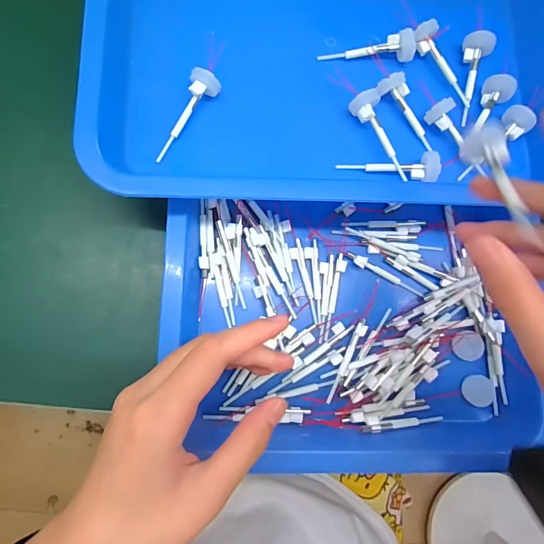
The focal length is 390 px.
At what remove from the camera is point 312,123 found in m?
0.274

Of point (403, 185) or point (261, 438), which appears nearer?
point (261, 438)

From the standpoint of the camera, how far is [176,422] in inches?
6.73

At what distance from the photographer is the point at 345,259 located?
293 mm

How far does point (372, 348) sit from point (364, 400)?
3.6cm

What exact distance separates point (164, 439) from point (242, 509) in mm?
279

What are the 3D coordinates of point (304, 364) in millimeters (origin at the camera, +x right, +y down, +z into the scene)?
(22, 64, 279)

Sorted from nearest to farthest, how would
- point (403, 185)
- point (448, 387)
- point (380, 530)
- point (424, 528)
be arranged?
point (403, 185)
point (448, 387)
point (380, 530)
point (424, 528)

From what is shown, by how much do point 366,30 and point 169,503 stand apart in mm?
325

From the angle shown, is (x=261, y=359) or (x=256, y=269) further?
(x=256, y=269)

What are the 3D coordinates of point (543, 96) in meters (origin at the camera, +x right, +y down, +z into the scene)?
(0.188, -0.122, 0.278)

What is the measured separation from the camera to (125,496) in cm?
16.8

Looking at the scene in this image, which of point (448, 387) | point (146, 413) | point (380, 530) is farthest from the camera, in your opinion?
point (380, 530)

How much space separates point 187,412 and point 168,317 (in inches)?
3.27

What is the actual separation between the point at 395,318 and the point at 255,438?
0.145 meters

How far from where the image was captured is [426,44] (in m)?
0.281

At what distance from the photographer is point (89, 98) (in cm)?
22.6

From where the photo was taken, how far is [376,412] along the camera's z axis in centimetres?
27.7

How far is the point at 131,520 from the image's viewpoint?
0.168m

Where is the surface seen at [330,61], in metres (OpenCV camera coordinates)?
(0.042, -0.152, 0.280)

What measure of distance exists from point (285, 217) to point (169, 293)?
10.2cm

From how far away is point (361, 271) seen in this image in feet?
0.962
